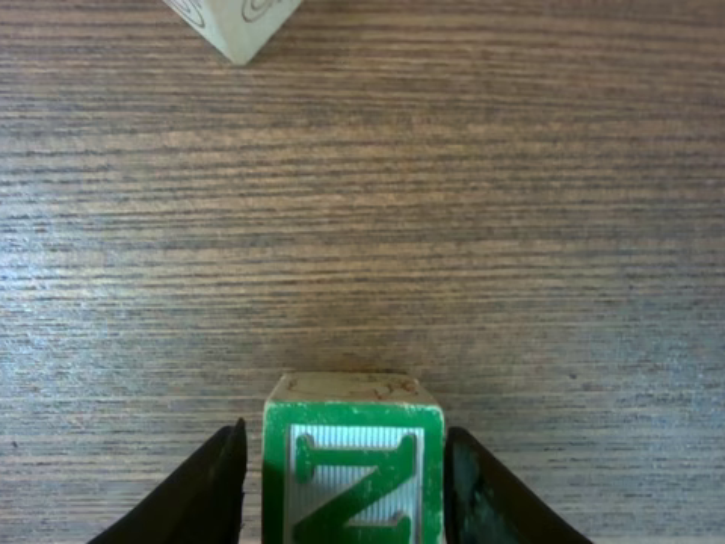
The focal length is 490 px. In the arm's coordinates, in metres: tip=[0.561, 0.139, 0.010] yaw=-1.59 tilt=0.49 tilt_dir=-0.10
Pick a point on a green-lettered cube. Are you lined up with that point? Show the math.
Green-lettered cube: pixel (354, 423)
Where the gripper would land: (343, 450)
Offset right in the picture ≈ 0.001 m
Offset up in the picture ≈ 0.009 m
Picture right, in the arm's axes = (cos(yaw), sin(yaw)) = (cos(-1.59), sin(-1.59)) = (-0.019, -1.000)
Picture up, in the arm's axes = (-sin(yaw), cos(yaw)) = (1.000, -0.019)
Move = offset right · picture right + offset up · picture up = 0.001 · (-0.019, -1.000) + 0.009 · (1.000, -0.019) = (0.009, -0.001) m
New position = tip + move = (0.561, 0.139) + (0.009, -0.001) = (0.570, 0.138) m
Length of the move = √(0.009² + (-0.001)²) = 0.009 m
Lined up (within 0.02 m)? 0.009 < 0.02, so yes
